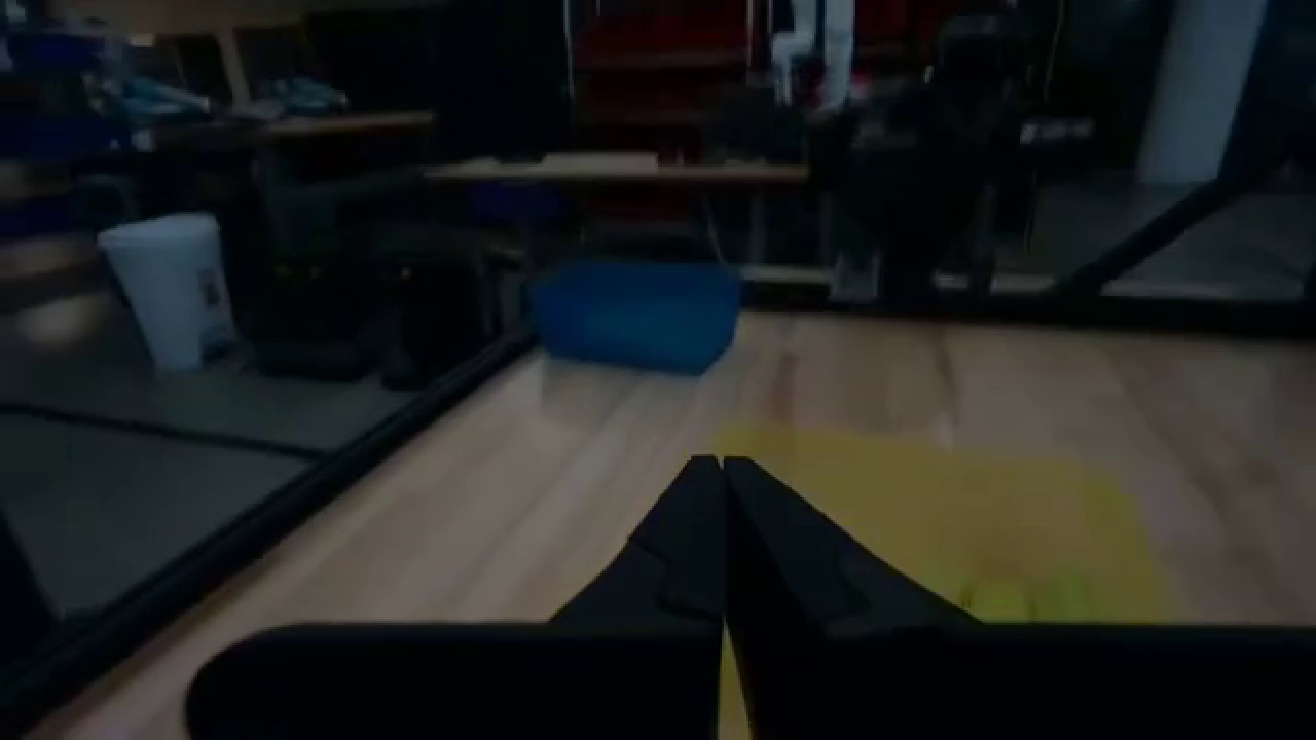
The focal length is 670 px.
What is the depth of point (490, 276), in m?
2.517
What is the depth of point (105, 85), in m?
3.012
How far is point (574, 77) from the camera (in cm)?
375.0
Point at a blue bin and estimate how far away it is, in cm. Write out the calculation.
Position in the image: (638, 315)
Endpoints: (532, 313), (734, 321)
Span in pixels = sqrt((734 - 532)^2 + (321 - 313)^2) = 202 px
Actual span: about 19.0 cm
Depth = focal length * actual span / span in pixels = 670 * 19.0 / 202 = 63.0 cm
